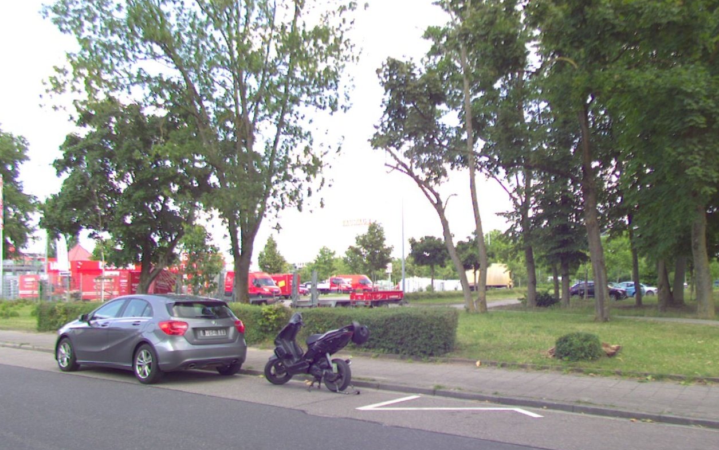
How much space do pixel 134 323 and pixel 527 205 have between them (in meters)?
22.3

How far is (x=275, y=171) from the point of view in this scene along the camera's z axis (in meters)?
24.3

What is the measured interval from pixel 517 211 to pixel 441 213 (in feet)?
19.0

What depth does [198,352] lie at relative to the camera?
924 cm

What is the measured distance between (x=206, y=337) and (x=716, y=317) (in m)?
15.4

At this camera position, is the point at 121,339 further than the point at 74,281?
No

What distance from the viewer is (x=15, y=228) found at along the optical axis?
2790 inches

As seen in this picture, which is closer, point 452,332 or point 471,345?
point 452,332

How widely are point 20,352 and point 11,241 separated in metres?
75.5

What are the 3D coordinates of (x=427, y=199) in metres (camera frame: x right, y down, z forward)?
(3.00, -1.04, 24.82)

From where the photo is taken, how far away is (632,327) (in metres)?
15.9

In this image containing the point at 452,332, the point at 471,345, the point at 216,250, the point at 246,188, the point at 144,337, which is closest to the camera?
the point at 144,337

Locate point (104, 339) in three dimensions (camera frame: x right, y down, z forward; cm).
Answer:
(-438, 192, 1000)

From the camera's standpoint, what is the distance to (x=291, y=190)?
2565cm

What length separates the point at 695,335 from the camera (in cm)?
1346

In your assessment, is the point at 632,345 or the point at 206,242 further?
the point at 206,242

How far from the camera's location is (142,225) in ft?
91.6

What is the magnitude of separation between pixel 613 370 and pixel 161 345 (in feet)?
23.4

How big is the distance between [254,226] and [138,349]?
14.3m

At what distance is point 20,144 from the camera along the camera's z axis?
254 feet

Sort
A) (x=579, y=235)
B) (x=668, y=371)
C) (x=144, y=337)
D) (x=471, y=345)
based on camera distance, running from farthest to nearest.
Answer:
(x=579, y=235), (x=471, y=345), (x=144, y=337), (x=668, y=371)

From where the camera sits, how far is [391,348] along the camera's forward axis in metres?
11.3

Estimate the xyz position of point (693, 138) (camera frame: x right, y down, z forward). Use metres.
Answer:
(8.21, -2.07, 13.77)
